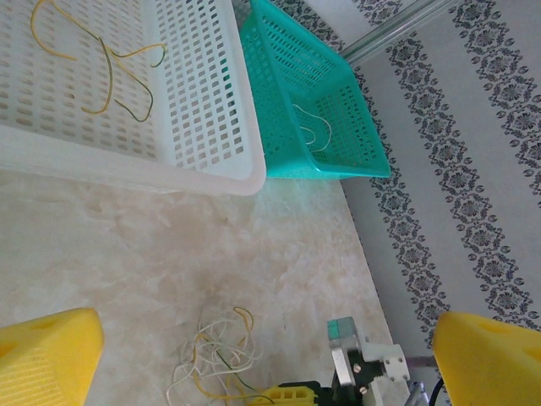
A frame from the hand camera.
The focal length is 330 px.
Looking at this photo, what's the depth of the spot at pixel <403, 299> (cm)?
71.0 centimeters
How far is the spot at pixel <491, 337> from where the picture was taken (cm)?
7.4 centimeters
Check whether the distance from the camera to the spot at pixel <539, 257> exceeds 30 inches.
nope
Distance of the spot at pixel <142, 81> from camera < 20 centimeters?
nope
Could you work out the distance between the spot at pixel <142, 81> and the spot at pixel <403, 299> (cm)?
64.8 centimeters
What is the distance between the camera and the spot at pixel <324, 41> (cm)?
72.4 centimeters
